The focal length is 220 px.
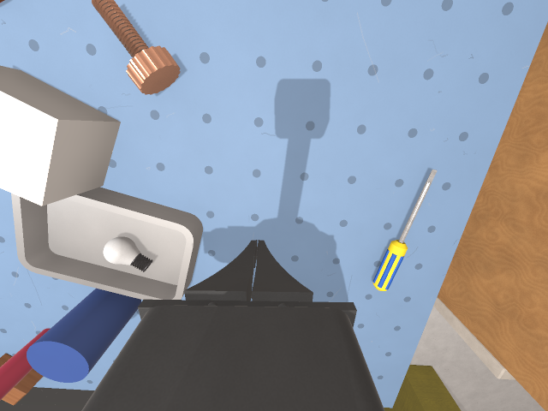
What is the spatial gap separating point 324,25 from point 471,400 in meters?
2.09

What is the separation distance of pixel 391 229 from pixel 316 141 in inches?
3.97

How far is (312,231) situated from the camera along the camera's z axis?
18.8 cm

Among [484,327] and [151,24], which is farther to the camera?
[484,327]

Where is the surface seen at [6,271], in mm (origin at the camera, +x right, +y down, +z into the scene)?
(-256, 63, 207)

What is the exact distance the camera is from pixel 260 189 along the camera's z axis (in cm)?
17.6

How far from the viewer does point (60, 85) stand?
15.2 centimetres

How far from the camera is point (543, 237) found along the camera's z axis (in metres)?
0.30

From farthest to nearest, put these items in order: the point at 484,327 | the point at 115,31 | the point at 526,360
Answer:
the point at 484,327 > the point at 526,360 > the point at 115,31

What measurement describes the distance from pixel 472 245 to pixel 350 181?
1.310ft

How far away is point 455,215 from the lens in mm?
181

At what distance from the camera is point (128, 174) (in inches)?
6.82

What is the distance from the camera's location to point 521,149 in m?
0.34

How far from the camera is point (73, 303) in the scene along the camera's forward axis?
0.22 m

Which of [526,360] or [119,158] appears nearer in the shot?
[119,158]

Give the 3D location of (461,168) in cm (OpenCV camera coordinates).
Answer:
(14.6, -2.9, 16.8)

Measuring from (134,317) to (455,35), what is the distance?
356mm
